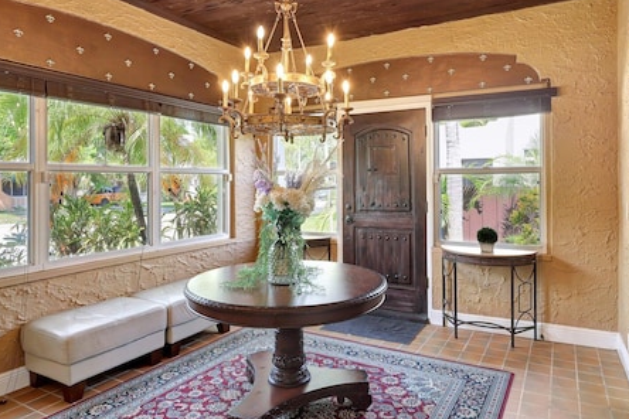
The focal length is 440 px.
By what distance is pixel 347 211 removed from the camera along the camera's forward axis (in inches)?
176

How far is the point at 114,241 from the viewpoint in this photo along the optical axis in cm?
355

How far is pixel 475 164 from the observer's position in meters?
3.90

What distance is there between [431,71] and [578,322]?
2.48m

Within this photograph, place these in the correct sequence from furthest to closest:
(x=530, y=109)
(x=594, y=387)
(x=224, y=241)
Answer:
(x=224, y=241), (x=530, y=109), (x=594, y=387)

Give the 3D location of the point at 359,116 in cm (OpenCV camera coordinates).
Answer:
(46, -95, 437)

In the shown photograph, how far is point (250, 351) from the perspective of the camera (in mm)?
3411

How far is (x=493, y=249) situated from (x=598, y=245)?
79cm

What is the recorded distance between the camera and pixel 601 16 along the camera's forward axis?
3.26m

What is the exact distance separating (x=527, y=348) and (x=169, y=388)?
2.65 m

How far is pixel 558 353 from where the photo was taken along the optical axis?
3.30 meters

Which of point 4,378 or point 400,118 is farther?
point 400,118

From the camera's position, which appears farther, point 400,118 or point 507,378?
point 400,118

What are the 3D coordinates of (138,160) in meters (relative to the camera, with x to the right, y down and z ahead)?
(-1.47, -0.41, 3.69)

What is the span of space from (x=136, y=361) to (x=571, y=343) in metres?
3.37

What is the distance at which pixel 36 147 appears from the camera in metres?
2.99

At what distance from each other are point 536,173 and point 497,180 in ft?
1.04

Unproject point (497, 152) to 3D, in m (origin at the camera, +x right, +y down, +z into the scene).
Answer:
(1.64, -0.52, 3.80)

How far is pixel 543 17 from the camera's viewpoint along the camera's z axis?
3.47m

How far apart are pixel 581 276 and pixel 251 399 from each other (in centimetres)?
276

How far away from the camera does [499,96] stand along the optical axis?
3654 millimetres

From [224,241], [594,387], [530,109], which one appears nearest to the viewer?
[594,387]

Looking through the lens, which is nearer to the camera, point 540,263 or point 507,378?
point 507,378
